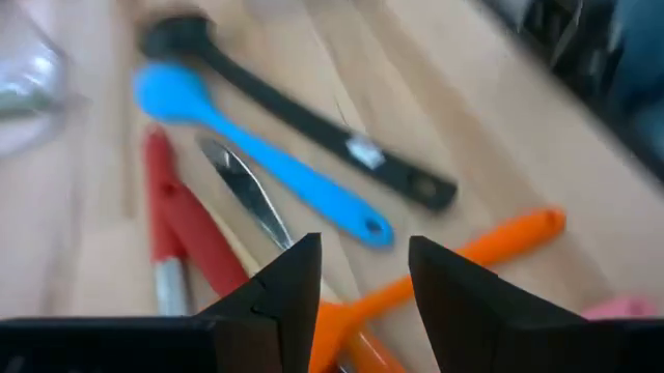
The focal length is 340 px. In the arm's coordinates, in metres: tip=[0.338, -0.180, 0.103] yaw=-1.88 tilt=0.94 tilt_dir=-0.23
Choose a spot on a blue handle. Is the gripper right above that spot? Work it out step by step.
Blue handle: pixel (333, 201)
Going straight down, the gripper lands at: (370, 308)
Error right in the picture ≈ -0.019 m
Error up in the picture ≈ 0.066 m
Picture right, in the arm's axes = (cos(yaw), sin(yaw)) = (cos(-1.88), sin(-1.88)) = (-0.304, -0.953)
Picture up, in the arm's axes = (-sin(yaw), cos(yaw)) = (0.953, -0.304)
Move = error right × picture right + error up × picture up = -0.019 × (-0.304, -0.953) + 0.066 × (0.953, -0.304) = (0.069, -0.002) m
New position = tip + move = (0.338, -0.180) + (0.069, -0.002) = (0.407, -0.182) m
Distance to move = √(0.069² + (-0.002)²) = 0.069 m
Lined up (within 0.02 m)? 0.069 ≥ 0.02, so no
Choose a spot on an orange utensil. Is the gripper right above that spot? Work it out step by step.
Orange utensil: pixel (524, 232)
Going straight down, the gripper lands at: (370, 308)
Error right in the picture ≈ 0.089 m
Error up in the picture ≈ 0.040 m
Picture right, in the arm's axes = (cos(yaw), sin(yaw)) = (cos(-1.88), sin(-1.88)) = (-0.304, -0.953)
Picture up, in the arm's axes = (-sin(yaw), cos(yaw)) = (0.953, -0.304)
Move = error right × picture right + error up × picture up = 0.089 × (-0.304, -0.953) + 0.040 × (0.953, -0.304) = (0.011, -0.097) m
New position = tip + move = (0.338, -0.180) + (0.011, -0.097) = (0.349, -0.277) m
Distance to move = √(0.011² + (-0.097)²) = 0.098 m
Lined up (within 0.02 m)? 0.098 ≥ 0.02, so no
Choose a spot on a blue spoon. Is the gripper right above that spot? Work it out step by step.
Blue spoon: pixel (171, 94)
Going straight down, the gripper lands at: (370, 308)
Error right in the picture ≈ -0.159 m
Error up in the picture ≈ 0.181 m
Picture right, in the arm's axes = (cos(yaw), sin(yaw)) = (cos(-1.88), sin(-1.88)) = (-0.304, -0.953)
Picture up, in the arm's axes = (-sin(yaw), cos(yaw)) = (0.953, -0.304)
Move = error right × picture right + error up × picture up = -0.159 × (-0.304, -0.953) + 0.181 × (0.953, -0.304) = (0.221, 0.097) m
New position = tip + move = (0.338, -0.180) + (0.221, 0.097) = (0.559, -0.083) m
Distance to move = √(0.221² + 0.097²) = 0.241 m
Lined up (within 0.02 m)? 0.241 ≥ 0.02, so no
